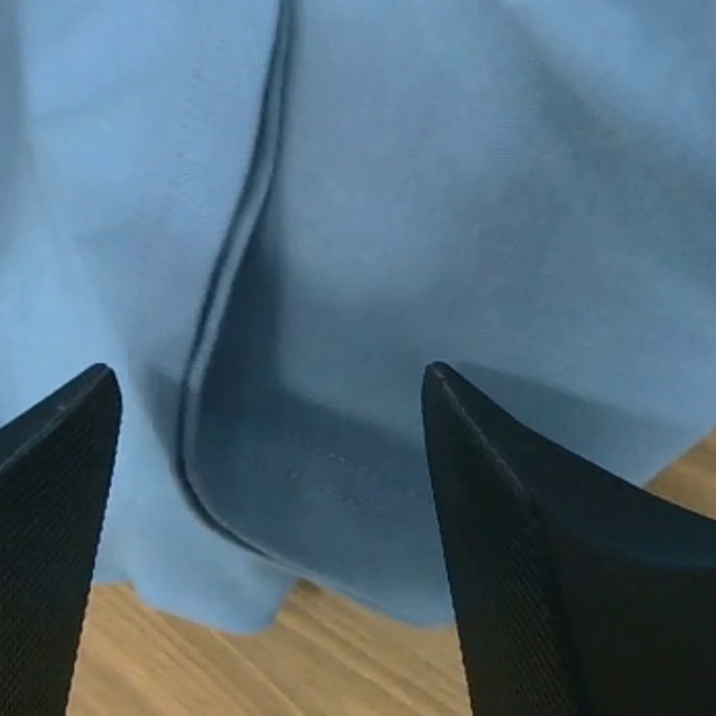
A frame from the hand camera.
Operator: What is the projected distance from the fingertips to the cloth near column 267, row 95 along the approach direction?
Robot: 3.8 cm
Operator: Tell me if the tool tip is pointed at the cloth near column 267, row 95 with no more than 2 cm of miss. True or false?
Robot: False
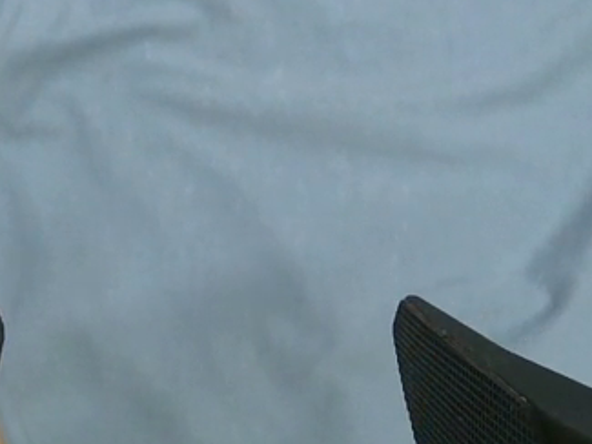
Operator: What is the projected distance from the fingertips to the large dusty grey-blue cloth t-shirt near column 294, row 53 along the approach direction?
Robot: 17.6 cm
